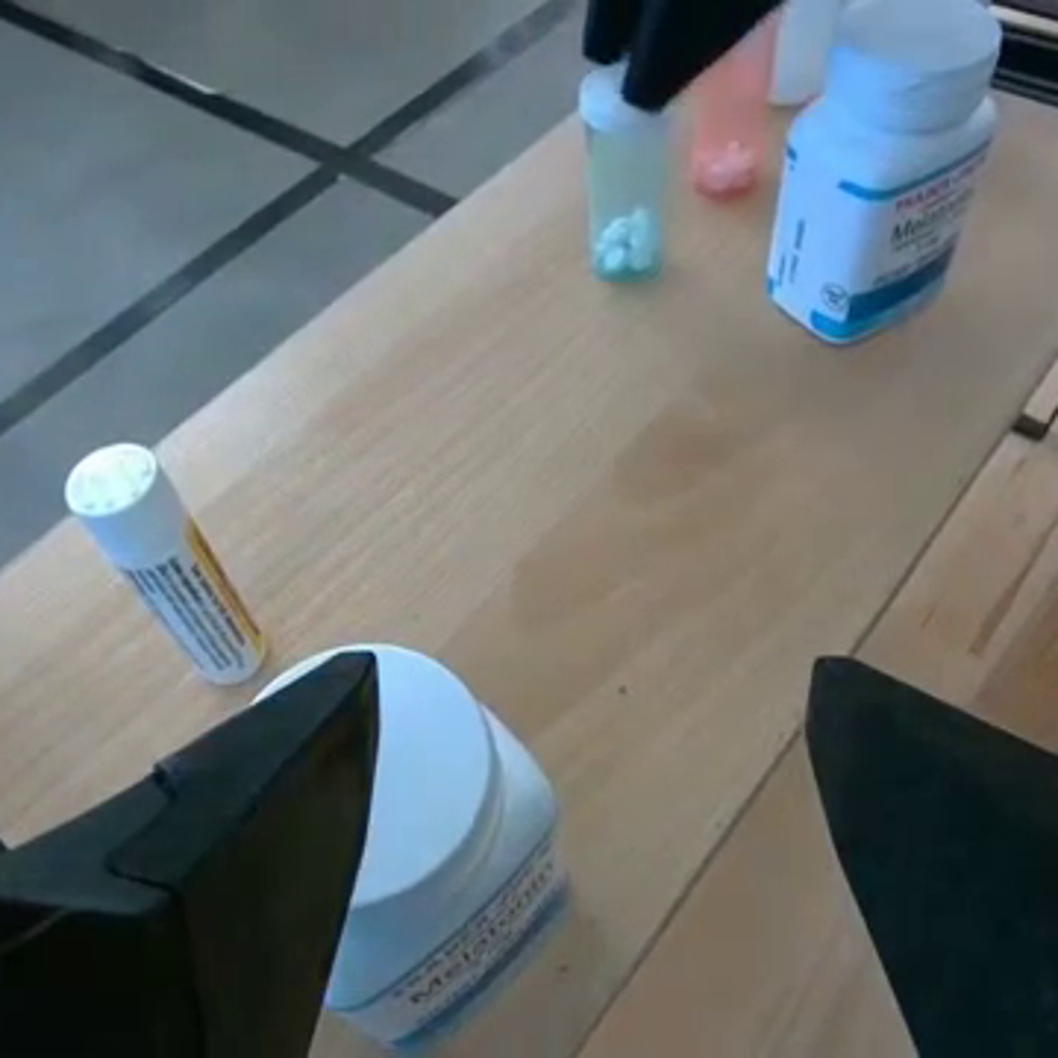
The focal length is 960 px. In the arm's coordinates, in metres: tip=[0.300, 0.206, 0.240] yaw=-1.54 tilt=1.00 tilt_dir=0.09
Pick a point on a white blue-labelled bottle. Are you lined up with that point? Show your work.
White blue-labelled bottle: pixel (433, 853)
Where the gripper would land if it went straight down: (628, 944)
Gap right in the picture ≈ -0.024 m
Gap up in the picture ≈ -0.008 m (as if seen from straight overhead; perspective puts the point's pixel above the landing spot)
Picture right, in the arm's axes = (cos(yaw), sin(yaw)) = (cos(-1.54), sin(-1.54)) = (0.031, -1.000)
Picture up, in the arm's axes = (-sin(yaw), cos(yaw)) = (1.000, 0.031)
Move = gap right · picture right + gap up · picture up = -0.024 · (0.031, -1.000) + (-0.008) · (1.000, 0.031) = (-0.009, 0.024) m
New position = tip + move = (0.300, 0.206) + (-0.009, 0.024) = (0.291, 0.230) m
Distance to move = √((-0.009)² + 0.024²) = 0.026 m
Lined up (within 0.02 m)? 0.026 ≥ 0.02, so no
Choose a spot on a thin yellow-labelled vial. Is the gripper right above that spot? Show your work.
Thin yellow-labelled vial: pixel (168, 565)
Where the gripper would land if it went straight down: (628, 944)
Gap right in the picture ≈ -0.089 m
Gap up in the picture ≈ 0.063 m
Picture right, in the arm's axes = (cos(yaw), sin(yaw)) = (cos(-1.54), sin(-1.54)) = (0.031, -1.000)
Picture up, in the arm's axes = (-sin(yaw), cos(yaw)) = (1.000, 0.031)
Move = gap right · picture right + gap up · picture up = -0.089 · (0.031, -1.000) + 0.063 · (1.000, 0.031) = (0.060, 0.091) m
New position = tip + move = (0.300, 0.206) + (0.060, 0.091) = (0.360, 0.297) m
Distance to move = √(0.060² + 0.091²) = 0.109 m
Lined up (within 0.02 m)? 0.109 ≥ 0.02, so no
